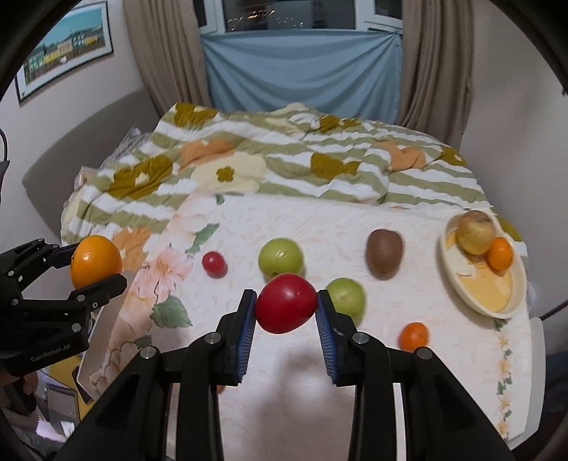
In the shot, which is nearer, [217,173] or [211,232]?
[211,232]

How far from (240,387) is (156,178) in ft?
2.99

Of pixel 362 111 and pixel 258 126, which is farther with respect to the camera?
pixel 362 111

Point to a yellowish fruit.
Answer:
[475, 232]

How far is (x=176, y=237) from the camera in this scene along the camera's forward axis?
332mm

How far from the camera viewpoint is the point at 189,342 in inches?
8.83

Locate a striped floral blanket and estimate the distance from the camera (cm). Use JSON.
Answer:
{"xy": [301, 159], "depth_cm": 72.0}

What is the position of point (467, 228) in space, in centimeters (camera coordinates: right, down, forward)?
(26.9, -2.1, 23.8)

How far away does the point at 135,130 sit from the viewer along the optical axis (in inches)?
40.37

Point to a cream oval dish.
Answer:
[475, 294]

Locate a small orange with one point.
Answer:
(500, 253)

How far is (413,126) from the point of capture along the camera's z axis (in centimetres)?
106.8

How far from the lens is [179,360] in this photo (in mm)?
67

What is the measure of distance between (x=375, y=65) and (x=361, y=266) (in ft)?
4.62

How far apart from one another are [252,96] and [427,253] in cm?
150.0

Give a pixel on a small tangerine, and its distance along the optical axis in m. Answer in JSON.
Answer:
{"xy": [414, 335], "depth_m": 0.184}

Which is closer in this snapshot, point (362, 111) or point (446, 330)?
point (446, 330)

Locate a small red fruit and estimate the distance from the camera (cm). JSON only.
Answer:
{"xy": [214, 263], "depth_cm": 27.0}

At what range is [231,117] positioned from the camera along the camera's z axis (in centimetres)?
88.4

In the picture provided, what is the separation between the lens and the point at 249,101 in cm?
129.9

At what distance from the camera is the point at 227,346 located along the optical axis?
0.07 metres

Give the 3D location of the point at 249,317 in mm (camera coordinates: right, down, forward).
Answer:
(-16, 34, 93)

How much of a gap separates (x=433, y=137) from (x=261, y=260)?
4.450 ft
